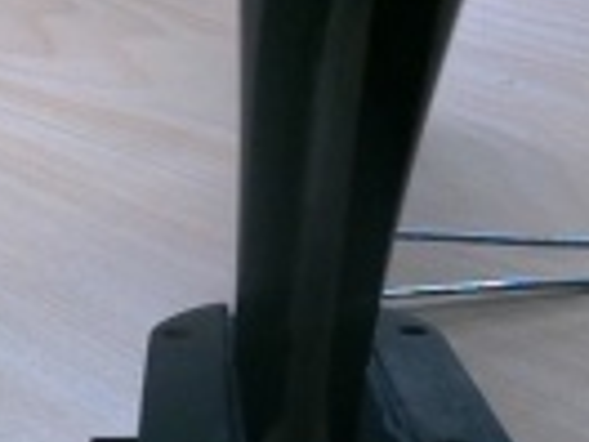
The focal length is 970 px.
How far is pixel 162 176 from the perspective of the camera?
261mm

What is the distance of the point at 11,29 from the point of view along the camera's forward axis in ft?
1.056

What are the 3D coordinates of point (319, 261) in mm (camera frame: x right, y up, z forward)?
(2, -3, 76)

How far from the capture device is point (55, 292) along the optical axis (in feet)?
0.777

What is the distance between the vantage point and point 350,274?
77mm

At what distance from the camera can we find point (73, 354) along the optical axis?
8.77 inches

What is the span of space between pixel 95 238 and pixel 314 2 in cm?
19.5

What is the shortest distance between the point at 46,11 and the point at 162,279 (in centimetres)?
13.3

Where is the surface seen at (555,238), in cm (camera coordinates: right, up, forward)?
(5.9, -0.5, 23.1)

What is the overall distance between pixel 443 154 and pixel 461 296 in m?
0.047

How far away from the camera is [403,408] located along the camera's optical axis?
3.34 inches

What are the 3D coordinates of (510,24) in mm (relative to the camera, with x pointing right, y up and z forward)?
(60, 54, 288)

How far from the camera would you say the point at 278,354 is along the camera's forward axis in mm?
84

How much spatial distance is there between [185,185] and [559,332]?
0.338ft

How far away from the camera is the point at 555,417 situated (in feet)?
0.648

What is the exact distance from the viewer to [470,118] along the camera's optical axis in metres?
0.264
